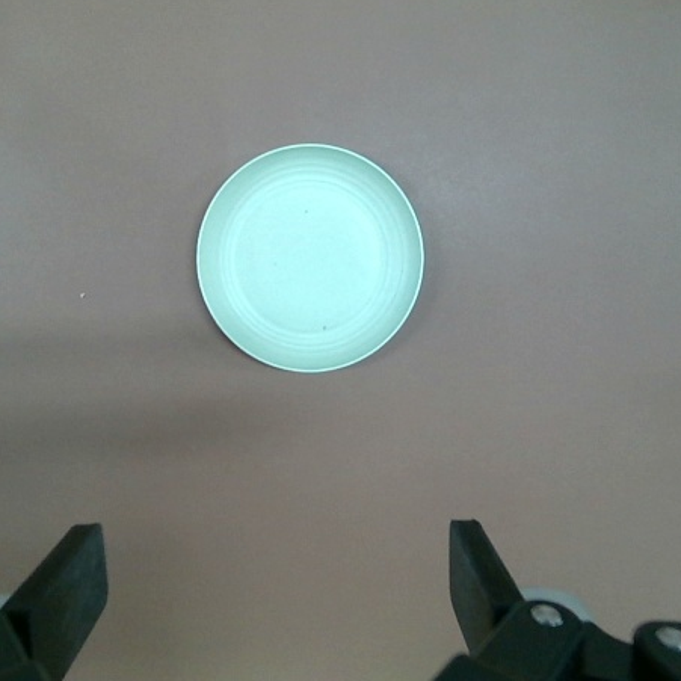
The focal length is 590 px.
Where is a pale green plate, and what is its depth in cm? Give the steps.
Pixel: (310, 242)
Endpoints: (197, 258), (423, 258)
Size in pixels = 423 − 197 = 226 px
True size ≈ 22.8 cm
Distance = focal length × true size / size in pixels = 590 × 22.8 / 226 = 59.5 cm
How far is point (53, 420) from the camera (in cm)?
61.9
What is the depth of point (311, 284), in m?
0.601
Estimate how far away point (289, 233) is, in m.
0.596
